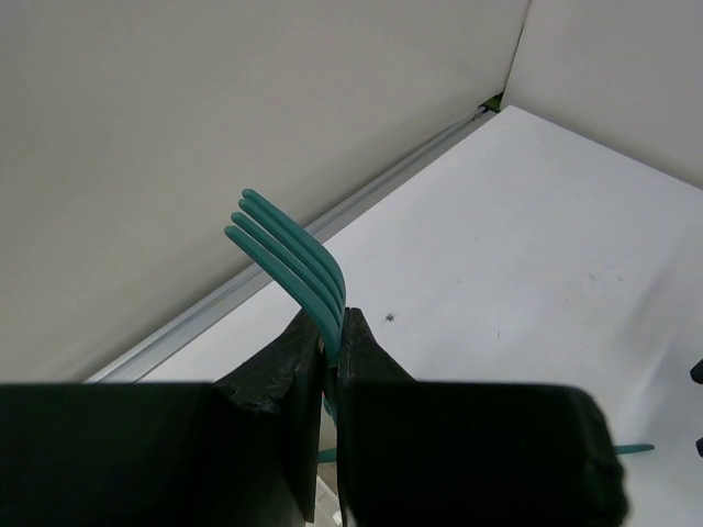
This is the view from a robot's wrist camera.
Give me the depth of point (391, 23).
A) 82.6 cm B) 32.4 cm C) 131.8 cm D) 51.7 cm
D
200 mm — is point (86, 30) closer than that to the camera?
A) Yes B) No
B
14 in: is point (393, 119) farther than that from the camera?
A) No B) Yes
B
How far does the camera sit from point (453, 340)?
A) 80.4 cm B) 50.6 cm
B
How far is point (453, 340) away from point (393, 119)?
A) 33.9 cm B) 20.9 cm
A
